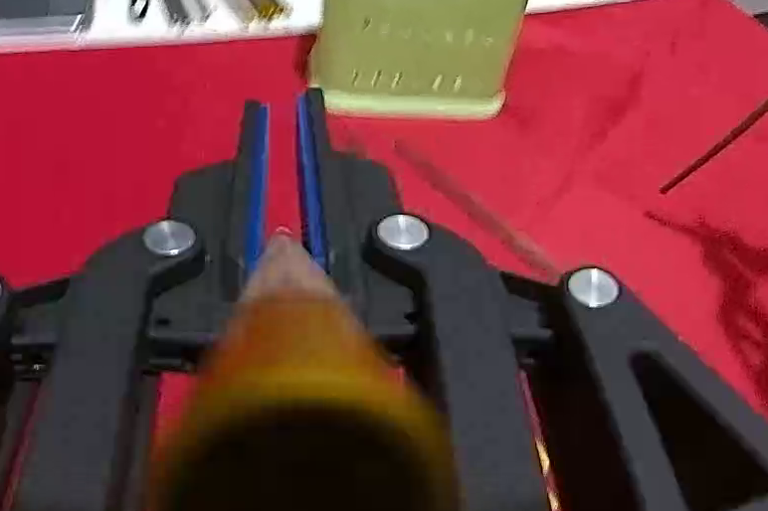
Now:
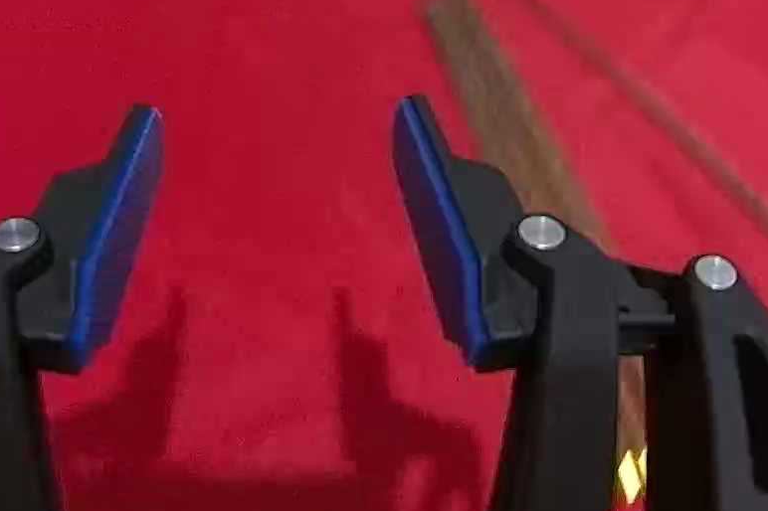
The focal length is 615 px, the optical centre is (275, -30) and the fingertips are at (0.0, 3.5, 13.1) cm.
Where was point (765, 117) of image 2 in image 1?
[641, 250]
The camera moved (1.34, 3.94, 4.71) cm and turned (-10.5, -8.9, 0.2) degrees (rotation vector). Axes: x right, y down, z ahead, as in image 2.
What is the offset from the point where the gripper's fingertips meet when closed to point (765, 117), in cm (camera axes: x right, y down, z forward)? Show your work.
Same point in image 1: (641, 250)
Lens distortion: too large to triangulate
Depth by eye: about 23.0 cm
Right of the camera: about 24.7 cm
Down from the camera: about 7.4 cm
From the fingertips = (right, down, depth) - fingertips = (24.7, 7.4, 23.0) - (0.0, 3.5, 13.1) = (24.7, 3.9, 9.9) cm
Would closing now pinch that exact spot? no
